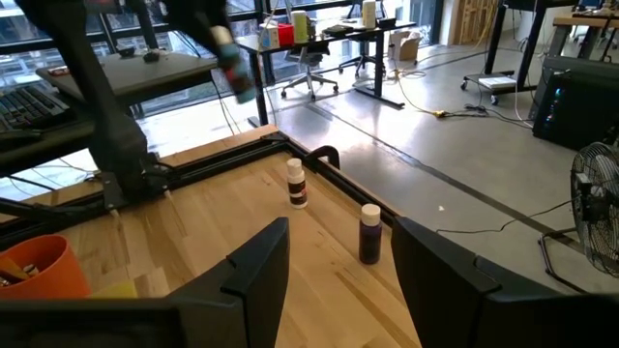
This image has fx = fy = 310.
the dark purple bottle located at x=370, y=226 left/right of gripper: Right.
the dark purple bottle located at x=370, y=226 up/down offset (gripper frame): Down by 17.5 centimeters.
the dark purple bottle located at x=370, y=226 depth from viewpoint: 45.3 centimeters.
